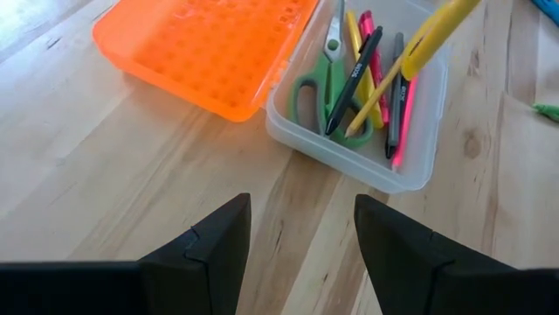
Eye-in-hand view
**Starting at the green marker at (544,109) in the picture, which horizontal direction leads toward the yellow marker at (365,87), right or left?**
left

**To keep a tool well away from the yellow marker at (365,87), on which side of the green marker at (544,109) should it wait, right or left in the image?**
right

